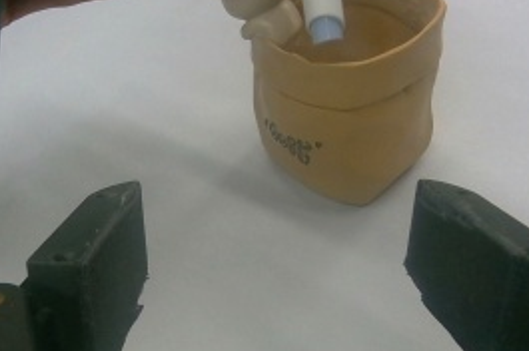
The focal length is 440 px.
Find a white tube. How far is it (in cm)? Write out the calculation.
Position in the image: (328, 28)
Edge pixels: (305, 9), (342, 4)
Span in pixels = √((342 - 305)² + (9 - 4)²) = 37 px
True span ≈ 1.2 cm
Depth = focal length · true span / span in pixels = 440 · 1.2 / 37 = 14.3 cm
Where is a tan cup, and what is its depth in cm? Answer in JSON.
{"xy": [342, 92], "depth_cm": 15.6}
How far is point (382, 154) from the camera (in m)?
0.179
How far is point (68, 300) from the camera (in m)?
0.070
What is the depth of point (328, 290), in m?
0.180
